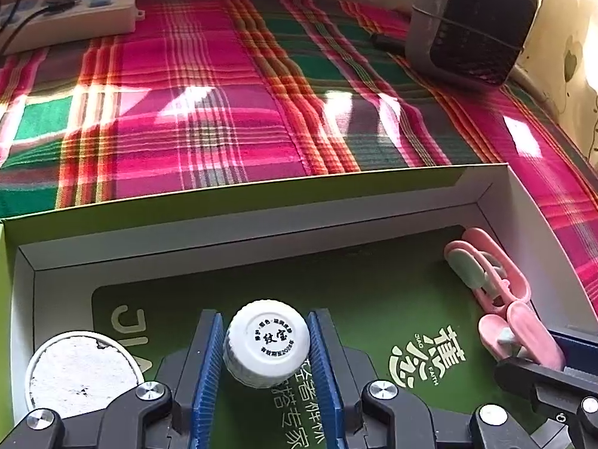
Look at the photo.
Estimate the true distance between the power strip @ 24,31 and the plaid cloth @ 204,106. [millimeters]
181 mm.

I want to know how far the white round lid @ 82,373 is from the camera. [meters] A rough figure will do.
0.08 m.

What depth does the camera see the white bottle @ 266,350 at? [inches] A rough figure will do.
4 in.

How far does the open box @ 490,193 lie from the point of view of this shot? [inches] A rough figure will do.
7 in.

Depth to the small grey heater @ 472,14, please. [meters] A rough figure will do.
0.24 m.

